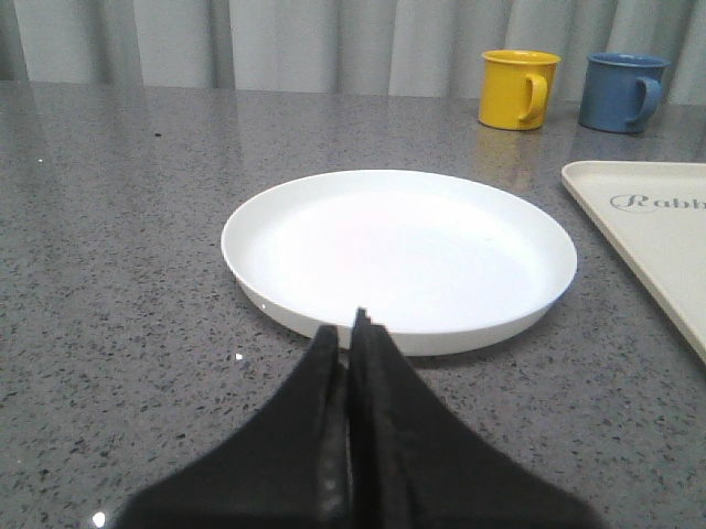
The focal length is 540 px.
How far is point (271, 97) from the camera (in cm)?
66.1
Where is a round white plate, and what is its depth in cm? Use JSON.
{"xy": [397, 247], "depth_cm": 31.6}
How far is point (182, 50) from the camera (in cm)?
67.5
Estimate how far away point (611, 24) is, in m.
0.66
